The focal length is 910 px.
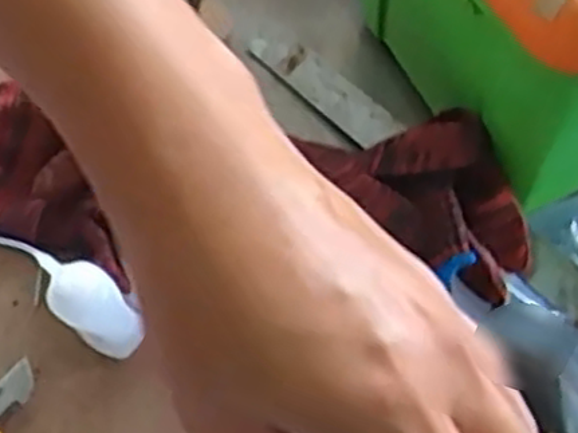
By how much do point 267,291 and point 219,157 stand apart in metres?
0.039

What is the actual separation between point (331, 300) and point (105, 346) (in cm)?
26.2

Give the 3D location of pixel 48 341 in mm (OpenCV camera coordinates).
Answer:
(-125, 65, 491)

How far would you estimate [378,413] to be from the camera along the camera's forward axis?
0.747 feet

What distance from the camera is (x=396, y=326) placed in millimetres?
239

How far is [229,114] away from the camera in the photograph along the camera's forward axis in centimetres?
25.6

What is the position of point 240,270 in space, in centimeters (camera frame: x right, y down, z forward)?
(-1.2, 1.4, 23.5)

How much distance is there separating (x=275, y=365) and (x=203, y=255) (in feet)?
0.110

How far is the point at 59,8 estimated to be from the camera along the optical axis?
24.9 centimetres

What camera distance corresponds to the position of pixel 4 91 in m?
0.523

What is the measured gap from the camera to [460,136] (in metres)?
0.460

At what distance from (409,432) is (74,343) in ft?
0.971

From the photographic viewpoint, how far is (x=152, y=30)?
25.5 cm

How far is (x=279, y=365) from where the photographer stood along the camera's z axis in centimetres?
23.3

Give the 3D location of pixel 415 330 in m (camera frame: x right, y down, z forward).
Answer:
(0.034, 0.030, 0.241)

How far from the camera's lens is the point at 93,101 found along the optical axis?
24.9cm

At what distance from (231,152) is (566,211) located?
313 millimetres
